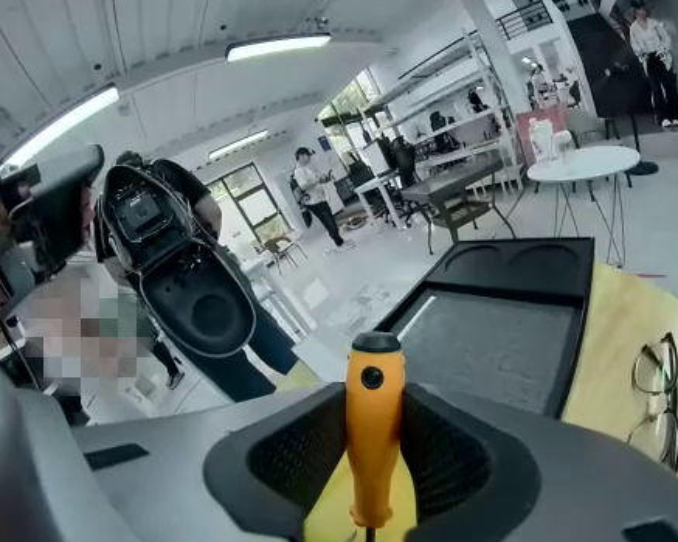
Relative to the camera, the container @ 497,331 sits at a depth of 0.18 metres.
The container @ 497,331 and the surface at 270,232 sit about 6.15 metres from each other.
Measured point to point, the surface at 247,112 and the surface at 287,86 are 0.90 metres apart.
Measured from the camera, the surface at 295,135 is 5.63 metres away.
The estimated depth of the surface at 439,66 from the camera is 2.46 metres.
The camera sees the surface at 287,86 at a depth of 3.58 metres.
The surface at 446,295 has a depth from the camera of 0.26 metres.
